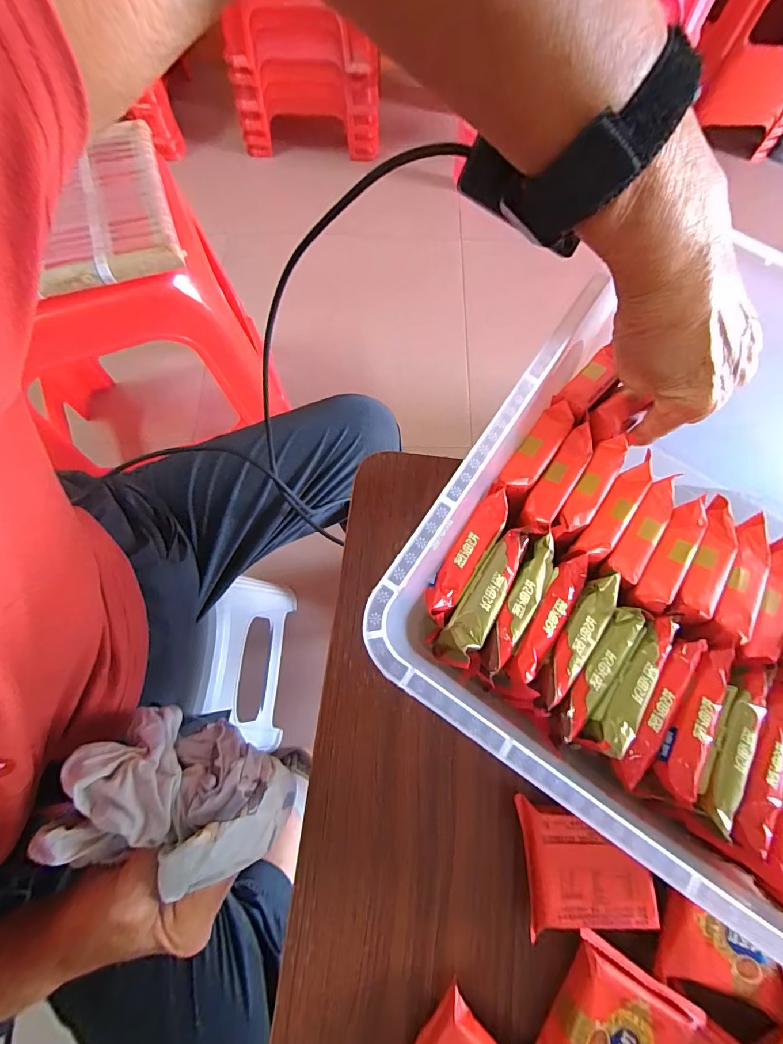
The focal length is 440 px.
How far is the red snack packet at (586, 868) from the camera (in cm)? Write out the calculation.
Edges: (532, 804), (533, 943)
Real size ≈ 8.1 cm
Apparent size = √((533 − 532)² + (943 − 804)²) = 139 px
Depth = focal length × real size ÷ apparent size = 440 × 8.1 ÷ 139 = 25.6 cm
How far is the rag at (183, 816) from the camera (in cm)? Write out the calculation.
Edges: (60, 767), (280, 833)
Real size ≈ 13.6 cm
Apparent size = √((280 − 60)² + (833 − 767)²) = 230 px
Depth = focal length × real size ÷ apparent size = 440 × 13.6 ÷ 230 = 26.0 cm
